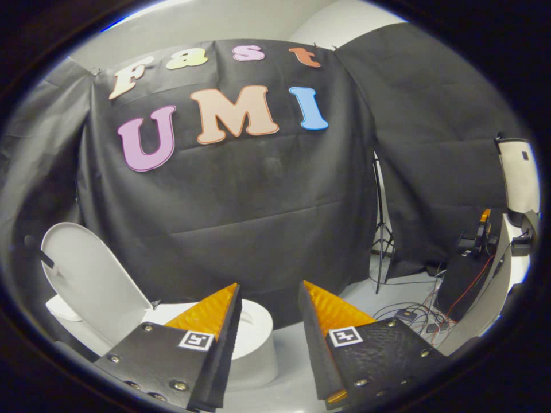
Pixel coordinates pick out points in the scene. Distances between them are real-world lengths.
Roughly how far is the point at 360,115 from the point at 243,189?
0.865 m

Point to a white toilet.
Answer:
[256, 344]

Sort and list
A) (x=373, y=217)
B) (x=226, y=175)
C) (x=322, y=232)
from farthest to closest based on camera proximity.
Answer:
(x=373, y=217) > (x=322, y=232) > (x=226, y=175)

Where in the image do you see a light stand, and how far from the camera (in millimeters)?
(381,227), 1024 millimeters

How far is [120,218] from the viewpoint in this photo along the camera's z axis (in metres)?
0.662

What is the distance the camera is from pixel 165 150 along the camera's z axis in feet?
2.308

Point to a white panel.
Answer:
[481,316]

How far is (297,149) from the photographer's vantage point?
0.847 metres

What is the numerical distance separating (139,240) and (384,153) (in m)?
1.418

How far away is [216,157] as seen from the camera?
0.755m

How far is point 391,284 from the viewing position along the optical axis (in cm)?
93.5

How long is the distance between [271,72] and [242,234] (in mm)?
1012

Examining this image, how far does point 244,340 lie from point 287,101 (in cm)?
111.3

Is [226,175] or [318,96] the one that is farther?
[318,96]

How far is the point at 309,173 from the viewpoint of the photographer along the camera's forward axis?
857 mm

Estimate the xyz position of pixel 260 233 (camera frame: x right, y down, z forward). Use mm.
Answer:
(-63, 136, 807)

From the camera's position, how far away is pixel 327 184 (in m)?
0.861

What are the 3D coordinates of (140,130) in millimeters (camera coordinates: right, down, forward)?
(-646, -434, 666)

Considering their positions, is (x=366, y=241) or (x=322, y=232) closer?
(x=322, y=232)

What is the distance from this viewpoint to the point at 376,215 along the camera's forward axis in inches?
39.88
